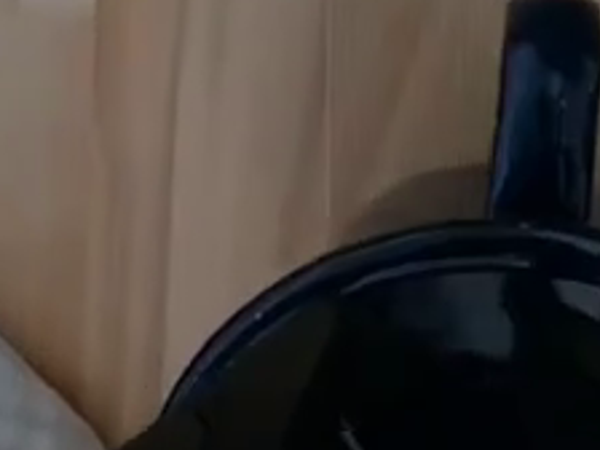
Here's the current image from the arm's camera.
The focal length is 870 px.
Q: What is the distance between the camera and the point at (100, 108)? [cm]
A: 24.1
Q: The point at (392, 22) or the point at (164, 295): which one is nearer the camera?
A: point at (392, 22)
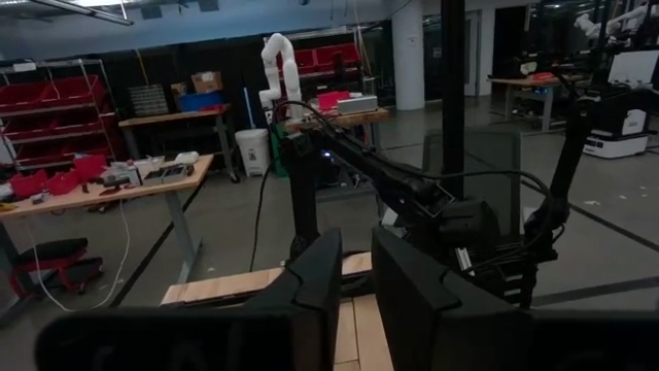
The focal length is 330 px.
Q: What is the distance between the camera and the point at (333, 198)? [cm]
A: 329.1
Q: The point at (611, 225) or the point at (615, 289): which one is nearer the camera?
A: point at (615, 289)
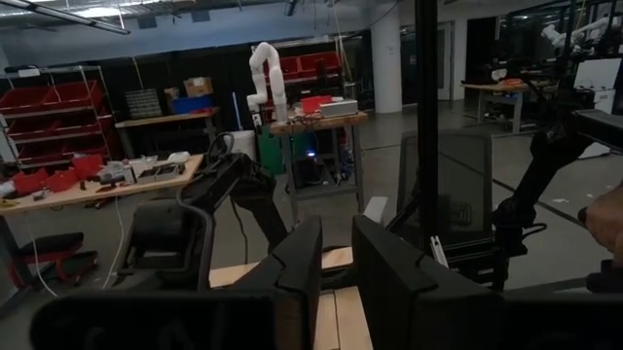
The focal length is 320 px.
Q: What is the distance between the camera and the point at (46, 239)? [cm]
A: 255.9
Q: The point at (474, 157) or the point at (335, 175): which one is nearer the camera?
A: point at (474, 157)
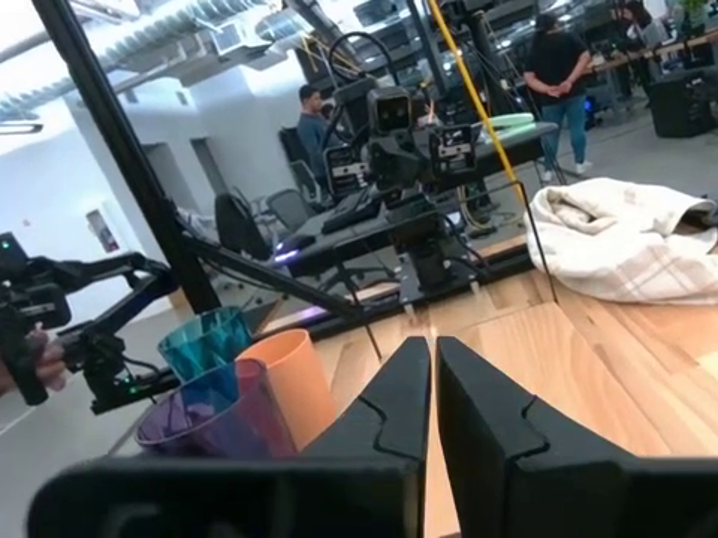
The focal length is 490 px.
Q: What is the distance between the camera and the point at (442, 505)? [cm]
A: 31.3
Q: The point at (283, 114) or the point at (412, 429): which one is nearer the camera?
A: point at (412, 429)
